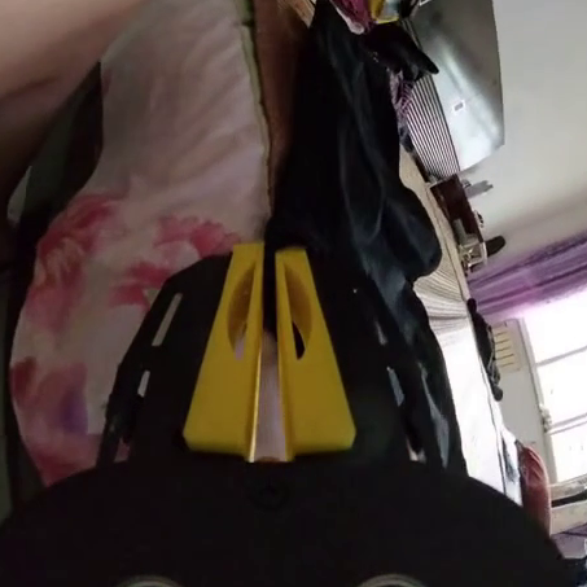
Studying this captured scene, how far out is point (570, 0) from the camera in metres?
1.203

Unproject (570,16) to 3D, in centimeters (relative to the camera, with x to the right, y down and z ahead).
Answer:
(162.2, -140.1, 130.9)

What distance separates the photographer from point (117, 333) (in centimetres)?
25.9

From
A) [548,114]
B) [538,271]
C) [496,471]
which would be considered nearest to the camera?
[496,471]

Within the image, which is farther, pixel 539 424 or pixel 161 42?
pixel 539 424

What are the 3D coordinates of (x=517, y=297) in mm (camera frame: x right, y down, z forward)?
(3200, 197, 4810)

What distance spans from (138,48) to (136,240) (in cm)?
31.3

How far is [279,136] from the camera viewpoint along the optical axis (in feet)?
1.178

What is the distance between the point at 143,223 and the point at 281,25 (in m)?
0.383

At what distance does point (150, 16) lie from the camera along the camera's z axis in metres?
0.401

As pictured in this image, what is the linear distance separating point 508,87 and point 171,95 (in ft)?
7.908

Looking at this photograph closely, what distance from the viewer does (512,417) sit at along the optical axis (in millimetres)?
5001

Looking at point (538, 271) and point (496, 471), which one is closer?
point (496, 471)

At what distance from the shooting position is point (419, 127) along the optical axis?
2.092 m

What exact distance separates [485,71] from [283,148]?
2067 millimetres

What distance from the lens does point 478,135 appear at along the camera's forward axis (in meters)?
2.349

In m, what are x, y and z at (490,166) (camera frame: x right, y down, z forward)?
(1.790, -1.040, 2.898)

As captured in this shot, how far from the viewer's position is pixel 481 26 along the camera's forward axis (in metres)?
1.366

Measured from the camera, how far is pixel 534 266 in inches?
181.36

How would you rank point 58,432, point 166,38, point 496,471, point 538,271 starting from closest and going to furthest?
1. point 58,432
2. point 166,38
3. point 496,471
4. point 538,271

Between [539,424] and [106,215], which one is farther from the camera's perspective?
[539,424]

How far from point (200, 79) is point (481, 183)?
3424mm

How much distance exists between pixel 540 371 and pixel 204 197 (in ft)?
20.431
